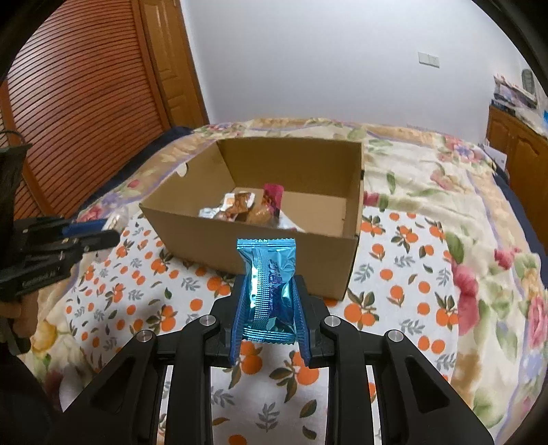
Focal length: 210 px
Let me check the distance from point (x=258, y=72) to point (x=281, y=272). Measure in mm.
approx. 1815 millimetres
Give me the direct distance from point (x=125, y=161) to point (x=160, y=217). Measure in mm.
approx. 695 millimetres
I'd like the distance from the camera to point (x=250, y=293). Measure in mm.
approx. 115 millimetres
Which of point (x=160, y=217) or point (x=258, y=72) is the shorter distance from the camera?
point (x=160, y=217)
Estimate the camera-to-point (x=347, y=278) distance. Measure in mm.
approx. 214 millimetres
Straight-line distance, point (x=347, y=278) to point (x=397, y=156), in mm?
approx. 561 millimetres
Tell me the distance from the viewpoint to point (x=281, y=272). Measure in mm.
approx. 123 millimetres
